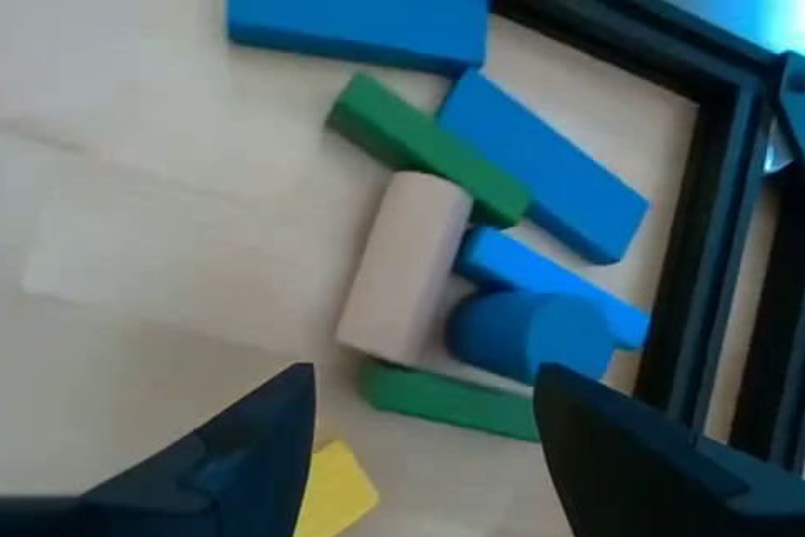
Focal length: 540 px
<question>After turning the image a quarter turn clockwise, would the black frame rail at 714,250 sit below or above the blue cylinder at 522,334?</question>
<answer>Below</answer>
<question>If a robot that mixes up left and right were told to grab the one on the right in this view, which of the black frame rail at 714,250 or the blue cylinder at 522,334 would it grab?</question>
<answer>The blue cylinder</answer>
